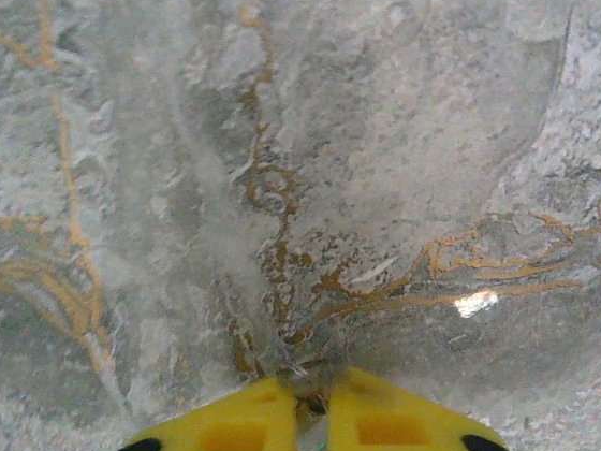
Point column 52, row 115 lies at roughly 7.8 cm from the camera.
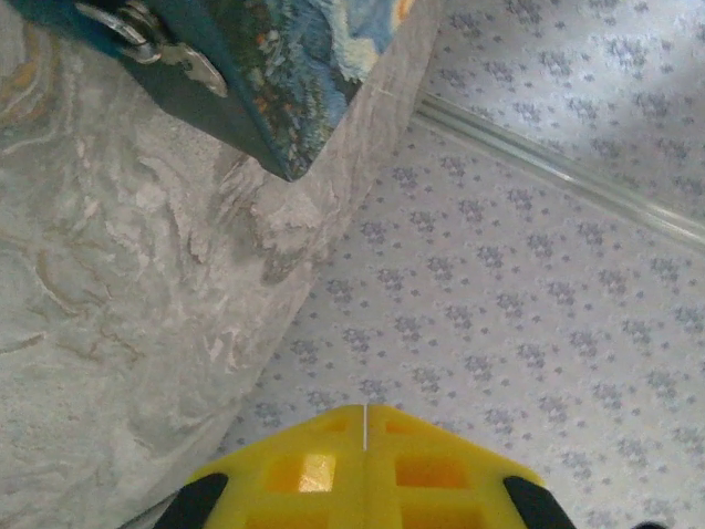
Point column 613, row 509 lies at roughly 63.0 cm from the camera.
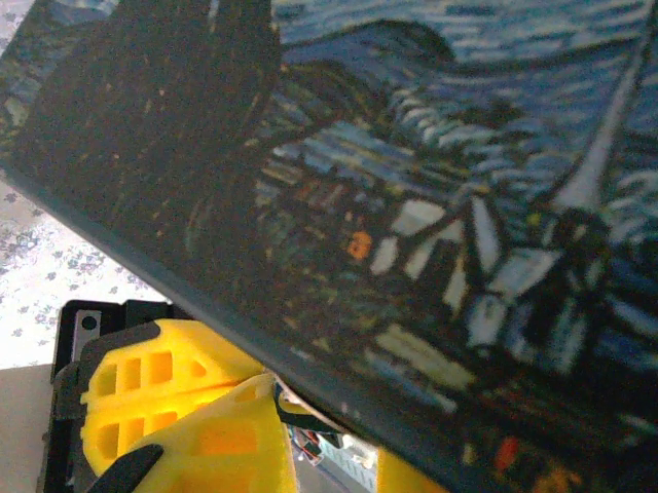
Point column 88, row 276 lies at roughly 57.7 cm from the camera.
